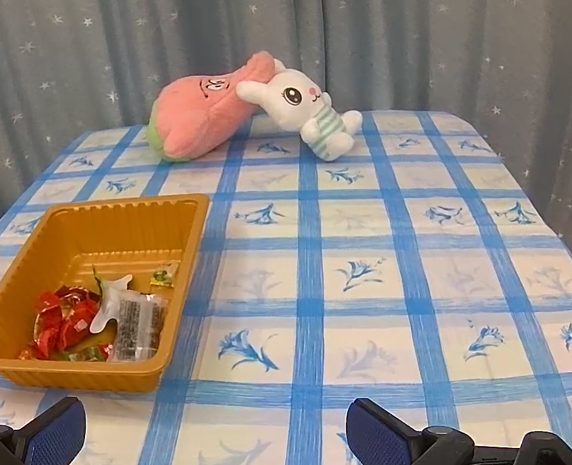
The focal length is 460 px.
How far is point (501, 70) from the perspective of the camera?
91.2 cm

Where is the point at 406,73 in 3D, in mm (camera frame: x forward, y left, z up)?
(940, -259, 338)

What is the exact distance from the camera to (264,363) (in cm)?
42.3

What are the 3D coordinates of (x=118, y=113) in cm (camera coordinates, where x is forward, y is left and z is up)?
(97.0, 35.9, 27.1)

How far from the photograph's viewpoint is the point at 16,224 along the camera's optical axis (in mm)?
648

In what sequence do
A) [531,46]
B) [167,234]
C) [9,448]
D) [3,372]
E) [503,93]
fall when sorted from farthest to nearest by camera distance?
[503,93] → [531,46] → [167,234] → [3,372] → [9,448]

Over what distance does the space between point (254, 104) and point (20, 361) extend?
537mm

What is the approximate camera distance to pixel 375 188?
2.208 ft

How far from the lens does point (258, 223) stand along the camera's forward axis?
612 millimetres

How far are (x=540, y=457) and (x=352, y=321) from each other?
391mm

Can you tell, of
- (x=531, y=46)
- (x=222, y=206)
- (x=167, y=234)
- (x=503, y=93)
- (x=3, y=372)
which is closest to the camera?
(x=3, y=372)

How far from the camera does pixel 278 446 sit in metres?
0.350

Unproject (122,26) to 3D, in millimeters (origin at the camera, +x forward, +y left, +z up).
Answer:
(879, 323, 442)

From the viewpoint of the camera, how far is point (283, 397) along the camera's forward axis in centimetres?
39.2

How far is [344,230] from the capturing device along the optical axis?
0.590 m

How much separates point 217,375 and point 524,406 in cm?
28.6

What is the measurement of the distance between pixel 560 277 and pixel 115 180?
674 millimetres

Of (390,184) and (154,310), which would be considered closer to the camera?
(154,310)

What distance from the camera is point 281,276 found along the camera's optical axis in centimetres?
52.6

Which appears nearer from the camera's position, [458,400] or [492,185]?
[458,400]

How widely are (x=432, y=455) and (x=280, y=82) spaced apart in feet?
2.215

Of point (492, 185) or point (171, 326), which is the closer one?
point (171, 326)

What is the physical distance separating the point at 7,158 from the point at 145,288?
0.768 metres
